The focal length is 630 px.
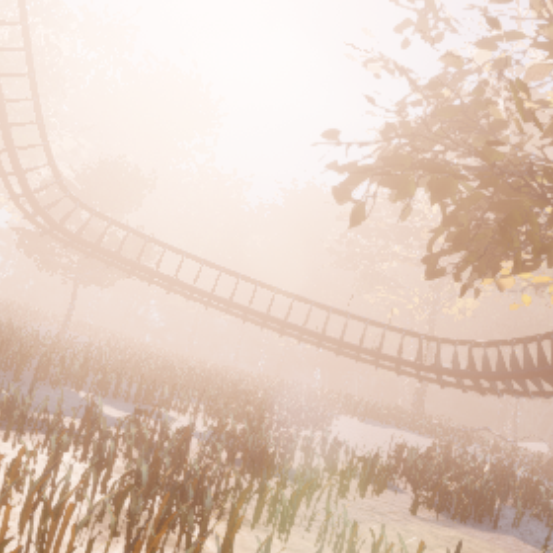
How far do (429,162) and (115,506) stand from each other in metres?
8.27

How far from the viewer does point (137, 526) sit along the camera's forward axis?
35.6 feet

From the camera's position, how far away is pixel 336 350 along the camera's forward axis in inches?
1178

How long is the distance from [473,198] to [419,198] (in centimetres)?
3563

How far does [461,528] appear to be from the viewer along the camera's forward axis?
16.8 metres

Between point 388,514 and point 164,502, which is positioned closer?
point 164,502

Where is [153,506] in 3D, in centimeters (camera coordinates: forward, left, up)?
(1102, 219, -415)

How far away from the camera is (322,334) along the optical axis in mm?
28756

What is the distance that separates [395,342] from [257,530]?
62.5 metres

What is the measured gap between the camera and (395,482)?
840 inches

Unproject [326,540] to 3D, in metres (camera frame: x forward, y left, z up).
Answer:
(12.90, -1.08, -5.62)

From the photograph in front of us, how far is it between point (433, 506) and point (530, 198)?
1121 centimetres

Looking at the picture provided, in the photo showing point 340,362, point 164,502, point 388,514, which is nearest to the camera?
point 164,502

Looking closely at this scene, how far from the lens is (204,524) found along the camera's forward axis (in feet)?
35.6

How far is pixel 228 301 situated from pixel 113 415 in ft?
33.9

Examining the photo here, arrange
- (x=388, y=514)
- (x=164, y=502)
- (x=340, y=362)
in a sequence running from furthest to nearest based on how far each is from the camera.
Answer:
(x=340, y=362) → (x=388, y=514) → (x=164, y=502)

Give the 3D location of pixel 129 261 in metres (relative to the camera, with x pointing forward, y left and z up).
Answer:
(28.11, 6.42, 0.51)

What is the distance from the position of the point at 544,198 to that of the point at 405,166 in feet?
8.89

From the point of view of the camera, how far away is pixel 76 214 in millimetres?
38723

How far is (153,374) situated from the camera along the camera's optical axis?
105 ft

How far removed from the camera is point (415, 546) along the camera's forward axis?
556 inches

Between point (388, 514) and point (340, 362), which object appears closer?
point (388, 514)
